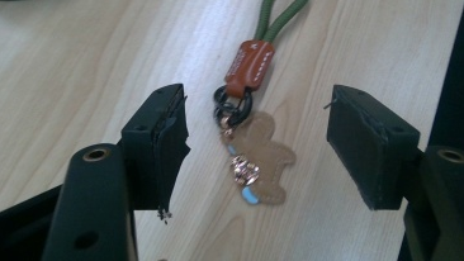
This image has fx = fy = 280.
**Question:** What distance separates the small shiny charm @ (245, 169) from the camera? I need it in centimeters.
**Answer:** 17.4 cm

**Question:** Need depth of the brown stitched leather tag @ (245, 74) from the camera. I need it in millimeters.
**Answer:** 173 mm

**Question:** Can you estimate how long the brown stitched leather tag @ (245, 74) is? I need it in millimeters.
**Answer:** 40 mm

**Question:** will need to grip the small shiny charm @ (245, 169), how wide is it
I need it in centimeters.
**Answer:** 2.0 cm

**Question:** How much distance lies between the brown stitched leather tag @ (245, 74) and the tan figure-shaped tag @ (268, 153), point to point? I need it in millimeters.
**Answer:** 53 mm

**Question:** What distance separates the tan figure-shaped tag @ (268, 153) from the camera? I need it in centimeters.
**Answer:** 17.5 cm

